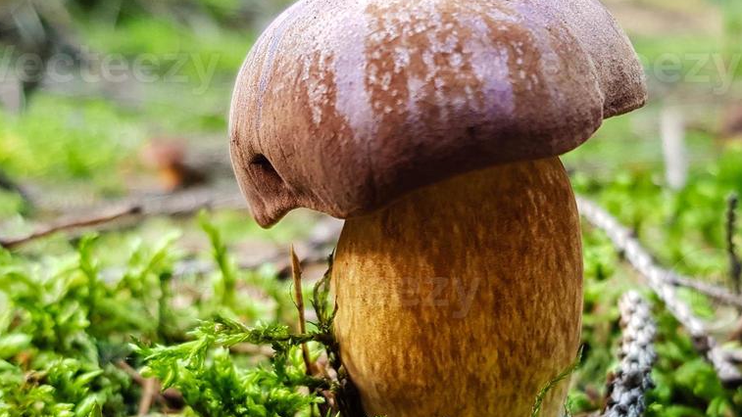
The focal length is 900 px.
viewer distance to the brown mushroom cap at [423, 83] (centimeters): 11
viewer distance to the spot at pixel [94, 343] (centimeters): 16
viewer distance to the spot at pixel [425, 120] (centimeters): 11
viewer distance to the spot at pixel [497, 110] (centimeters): 11
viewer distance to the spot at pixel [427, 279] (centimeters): 13
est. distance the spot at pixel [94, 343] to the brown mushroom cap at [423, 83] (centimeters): 8
